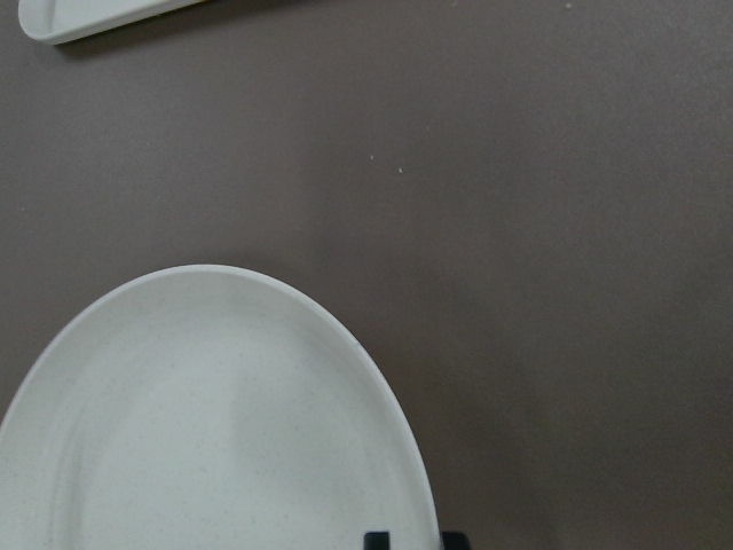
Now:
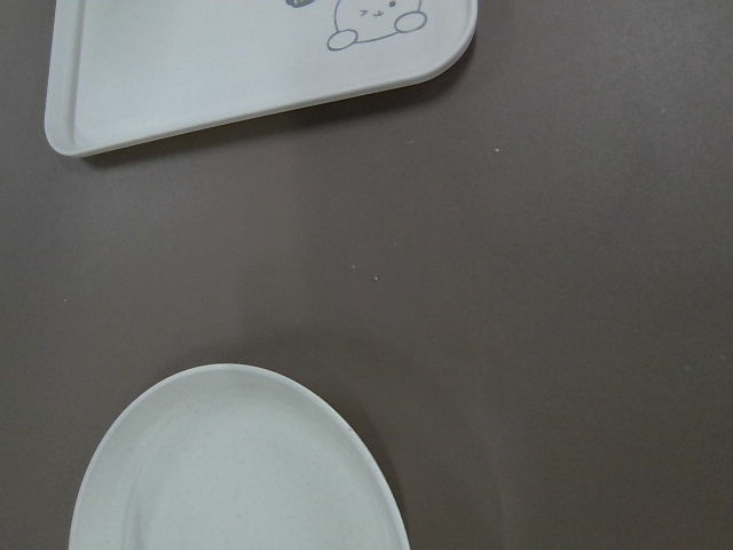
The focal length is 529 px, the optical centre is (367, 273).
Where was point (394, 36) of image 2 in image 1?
out of view
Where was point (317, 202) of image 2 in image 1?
[332, 81]
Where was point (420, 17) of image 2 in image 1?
out of view
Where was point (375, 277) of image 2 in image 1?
[400, 169]
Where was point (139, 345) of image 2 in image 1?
[101, 258]
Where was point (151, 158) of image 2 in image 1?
[137, 43]
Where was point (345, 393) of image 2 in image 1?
[352, 314]
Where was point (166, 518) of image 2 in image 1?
[111, 470]
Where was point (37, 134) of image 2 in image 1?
[13, 25]
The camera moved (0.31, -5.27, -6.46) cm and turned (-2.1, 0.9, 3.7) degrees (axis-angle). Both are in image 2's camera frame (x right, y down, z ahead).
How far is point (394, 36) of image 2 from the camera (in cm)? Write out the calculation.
In image 1: out of view, so can't triangulate
Depth by eye ≈ 29.4 cm
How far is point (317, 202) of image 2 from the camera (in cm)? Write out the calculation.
In image 1: (332, 81)
Lens distortion: small
Without the rotation = (332, 81) rotated by (2.1, -0.9, -3.7) degrees = (310, 61)
Disparity in y = 61 − 202 = -141 px
Pixels from centre = 61 − 273 = -212 px
Depth = (focal length × move down − pixels from centre × move ahead) / disparity = (529 × (-5.27) − (-212) × (-6.46)) / (-141) = (-2787.83 − 1369.52) / (-141) = -4157.35 / (-141) = 29.5 cm
